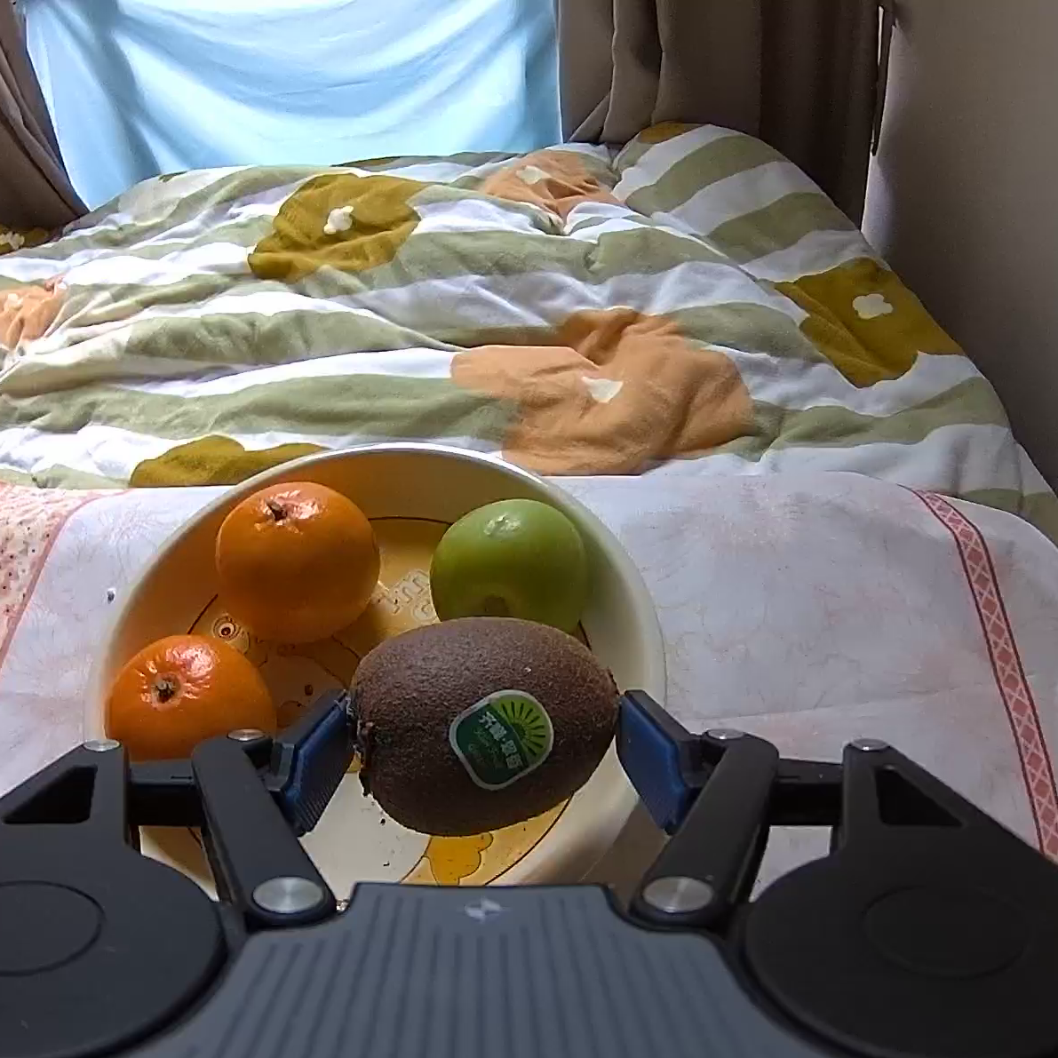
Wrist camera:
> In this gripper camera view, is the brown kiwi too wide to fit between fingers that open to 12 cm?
no
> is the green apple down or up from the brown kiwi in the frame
up
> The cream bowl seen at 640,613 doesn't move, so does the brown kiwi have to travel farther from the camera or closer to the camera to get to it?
farther
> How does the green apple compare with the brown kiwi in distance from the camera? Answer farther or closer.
farther
